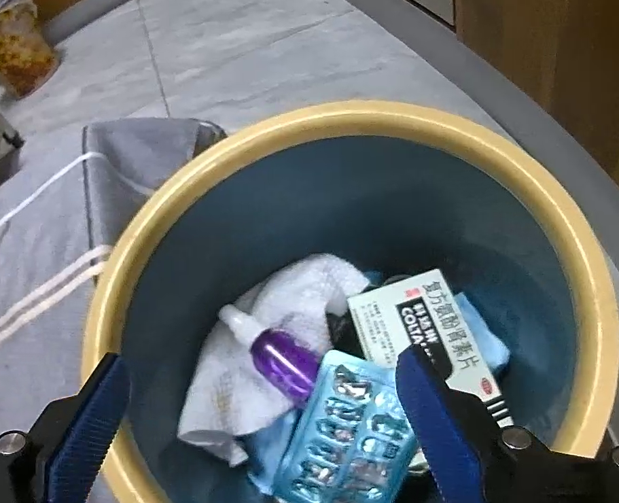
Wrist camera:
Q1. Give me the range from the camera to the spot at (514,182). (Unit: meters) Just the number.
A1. 0.19

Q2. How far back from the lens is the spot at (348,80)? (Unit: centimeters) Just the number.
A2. 66

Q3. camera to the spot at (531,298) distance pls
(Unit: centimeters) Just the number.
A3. 21

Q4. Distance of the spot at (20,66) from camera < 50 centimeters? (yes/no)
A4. no

